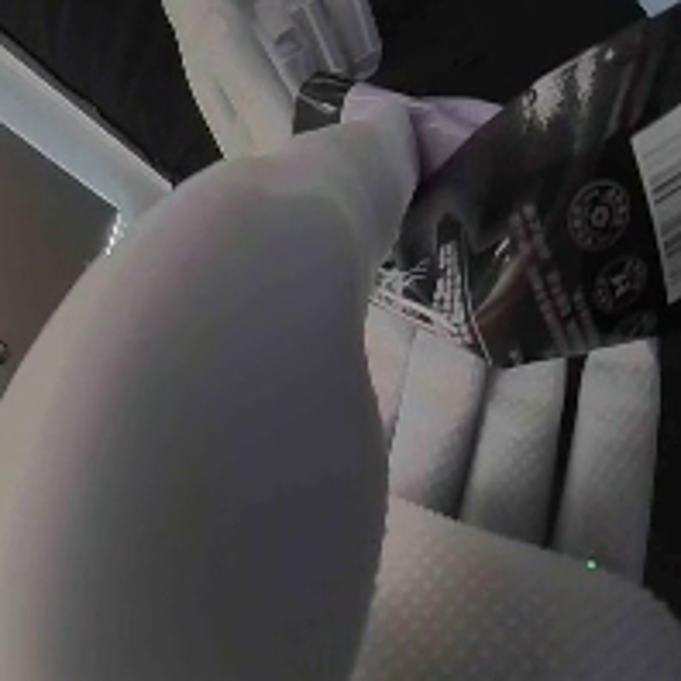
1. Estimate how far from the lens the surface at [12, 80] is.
4.0 feet
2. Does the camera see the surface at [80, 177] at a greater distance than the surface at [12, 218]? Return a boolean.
True
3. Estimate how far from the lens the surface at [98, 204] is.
4.8 feet
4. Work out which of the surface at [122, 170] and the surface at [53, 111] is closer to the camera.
The surface at [53, 111]
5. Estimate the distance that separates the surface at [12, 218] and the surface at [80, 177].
1.0 feet
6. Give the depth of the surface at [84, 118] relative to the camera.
4.7 feet
